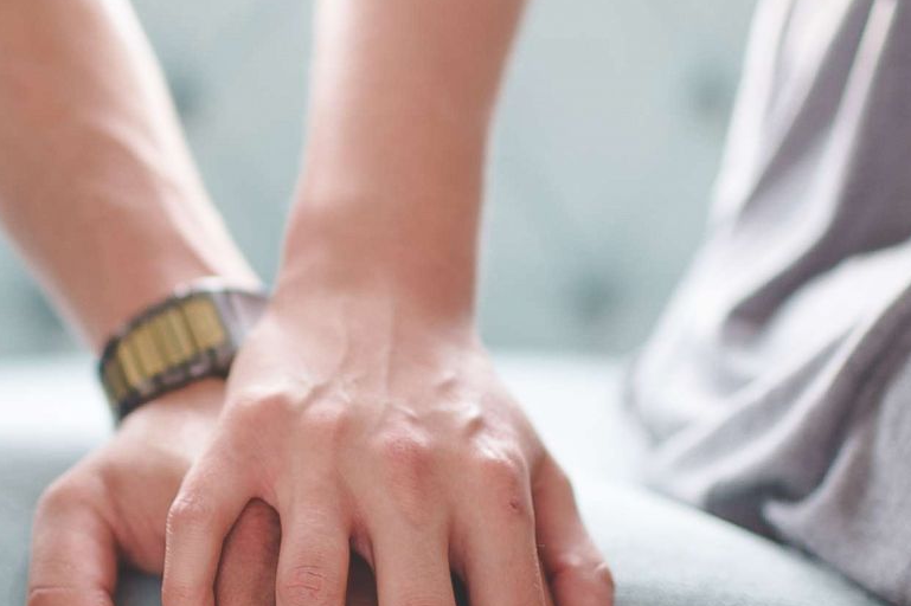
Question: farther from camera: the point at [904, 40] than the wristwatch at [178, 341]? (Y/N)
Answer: Y

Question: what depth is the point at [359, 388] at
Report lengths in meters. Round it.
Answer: about 0.38 m

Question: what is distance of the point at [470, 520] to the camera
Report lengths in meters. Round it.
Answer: about 0.35 m

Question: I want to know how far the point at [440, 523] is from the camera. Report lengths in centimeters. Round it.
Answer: about 34 cm

